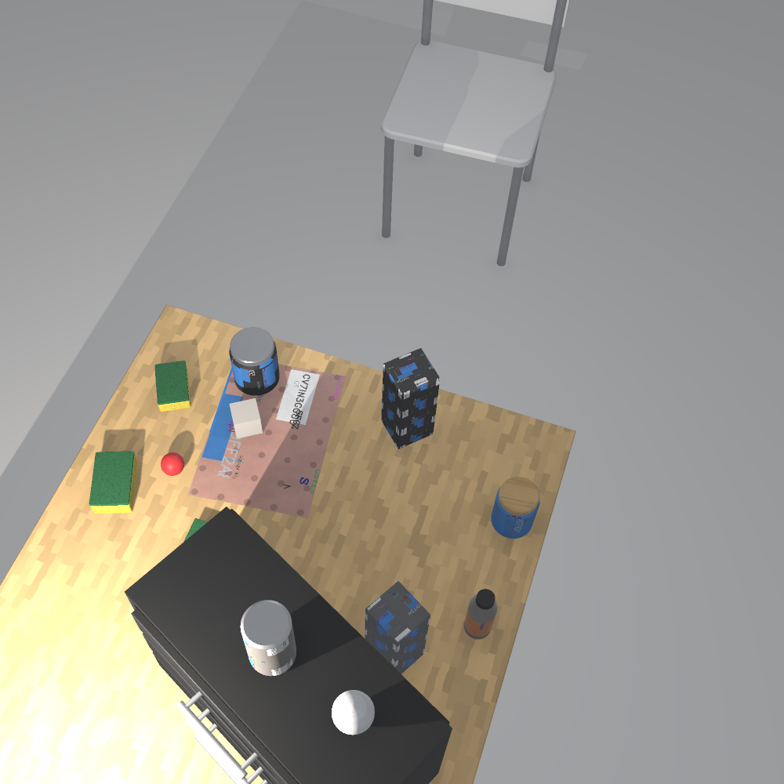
Which is at a greater distance from the camera, the box at (409,397) or the spot at (585,34)? Answer: The spot at (585,34).
The ball at (172,464) is less than 3.3 feet from camera, true? Answer: No.
What's the camera's distance to the sponge at (172,386), in feet? A rough figure will do. Don't use digits. Answer: Six feet.
Let me know the depth of the jar at (515,507). Measure in feet. A rough figure will do. Don't use digits. Answer: Six feet.
